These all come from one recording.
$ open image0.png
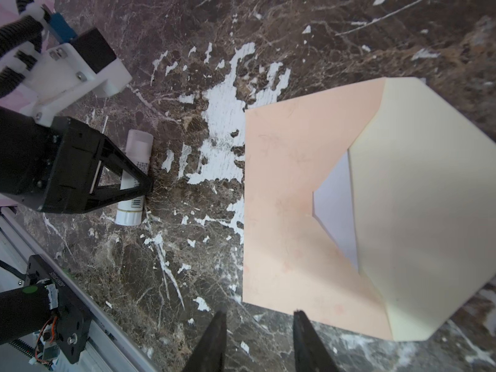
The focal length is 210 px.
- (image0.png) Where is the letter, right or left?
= right
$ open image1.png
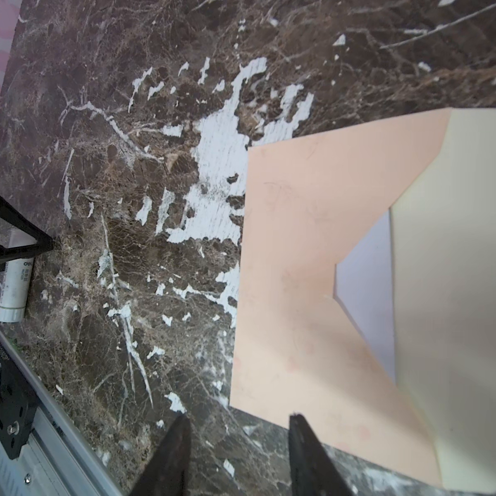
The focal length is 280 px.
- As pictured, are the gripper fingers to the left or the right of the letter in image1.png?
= left
